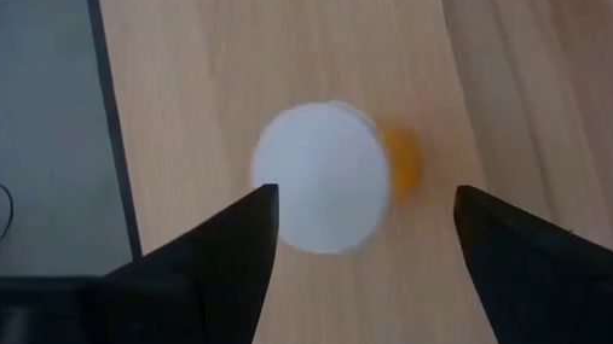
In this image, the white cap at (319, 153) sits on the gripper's left.
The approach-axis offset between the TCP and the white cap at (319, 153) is 7 millimetres.
